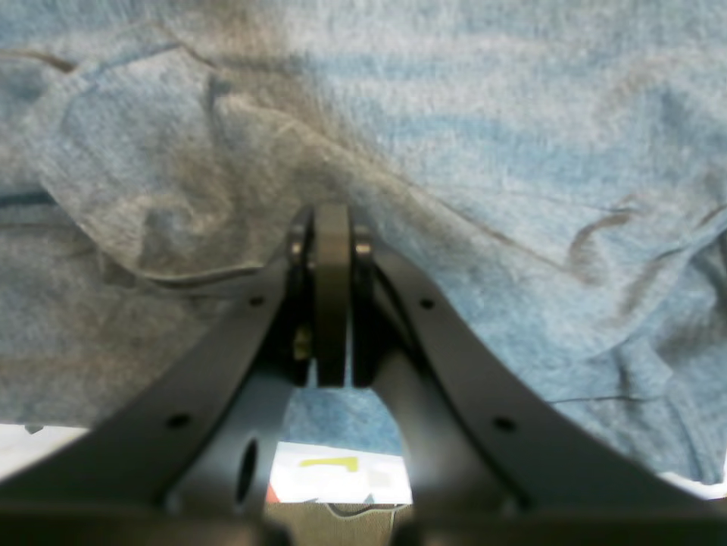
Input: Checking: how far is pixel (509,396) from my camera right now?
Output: Approx. 0.064 metres
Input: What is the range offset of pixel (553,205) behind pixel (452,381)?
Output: Approx. 0.102 metres
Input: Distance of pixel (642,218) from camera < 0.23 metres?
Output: Yes
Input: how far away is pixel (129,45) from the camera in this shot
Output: Approx. 0.158 metres
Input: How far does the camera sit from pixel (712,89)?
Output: Approx. 0.171 metres
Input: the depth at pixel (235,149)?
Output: Approx. 0.155 metres
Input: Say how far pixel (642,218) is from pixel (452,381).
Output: Approx. 0.156 metres
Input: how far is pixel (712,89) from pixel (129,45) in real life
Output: Approx. 0.231 metres
